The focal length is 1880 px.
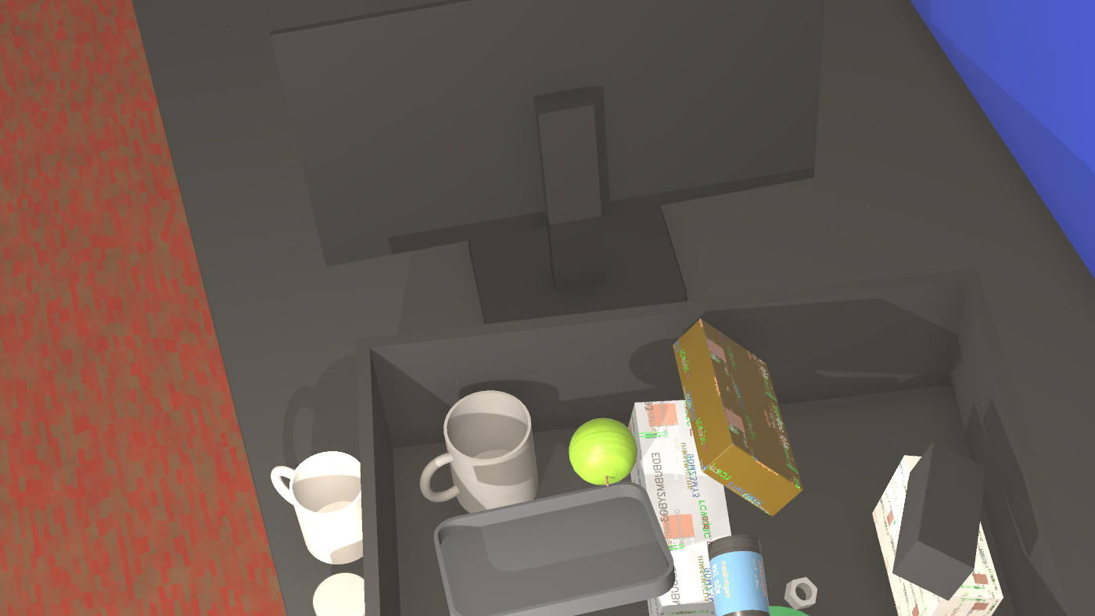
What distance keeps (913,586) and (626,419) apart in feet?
1.185

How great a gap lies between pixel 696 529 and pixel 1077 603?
1.113 ft

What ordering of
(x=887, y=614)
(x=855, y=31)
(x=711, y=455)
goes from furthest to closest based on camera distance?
(x=855, y=31)
(x=887, y=614)
(x=711, y=455)

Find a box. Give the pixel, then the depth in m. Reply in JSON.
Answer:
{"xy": [940, 521], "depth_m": 1.617}

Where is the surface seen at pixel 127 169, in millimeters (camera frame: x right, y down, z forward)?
(-735, -243, 3285)

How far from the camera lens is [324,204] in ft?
6.237

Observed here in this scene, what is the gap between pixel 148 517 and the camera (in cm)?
281.8

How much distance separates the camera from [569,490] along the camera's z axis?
6.155 ft

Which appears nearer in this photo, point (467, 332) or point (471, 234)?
point (467, 332)

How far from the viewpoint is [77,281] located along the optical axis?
10.262ft

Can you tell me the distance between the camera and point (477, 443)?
6.208ft

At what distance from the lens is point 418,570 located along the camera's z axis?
1.829 m

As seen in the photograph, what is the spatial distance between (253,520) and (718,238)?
1036mm

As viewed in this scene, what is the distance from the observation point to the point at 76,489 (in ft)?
9.381

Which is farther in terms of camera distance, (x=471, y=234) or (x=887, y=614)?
(x=471, y=234)

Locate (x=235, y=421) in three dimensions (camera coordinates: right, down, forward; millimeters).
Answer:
(-485, 177, 2921)

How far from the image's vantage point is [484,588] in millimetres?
1642

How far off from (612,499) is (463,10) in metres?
0.472
